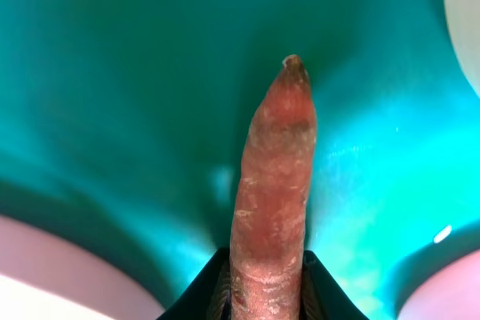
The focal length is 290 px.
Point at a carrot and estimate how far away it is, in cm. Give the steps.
Pixel: (268, 226)
Opposite edges: (239, 185), (308, 191)
Span in pixels = √((308 - 239)² + (191 - 185)²) = 69 px
Physical span ≈ 1.7 cm
Distance = focal length × physical span / span in pixels = 290 × 1.7 / 69 = 7.1 cm
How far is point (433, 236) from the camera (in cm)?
9.5
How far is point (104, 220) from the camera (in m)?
0.09
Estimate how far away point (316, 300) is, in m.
0.07
